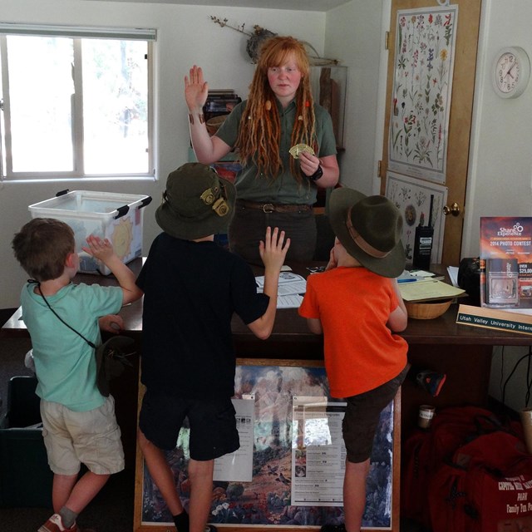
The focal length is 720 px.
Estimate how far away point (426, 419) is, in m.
2.604
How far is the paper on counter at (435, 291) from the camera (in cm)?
240.8
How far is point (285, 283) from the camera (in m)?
2.590
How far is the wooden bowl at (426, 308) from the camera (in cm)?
231.6
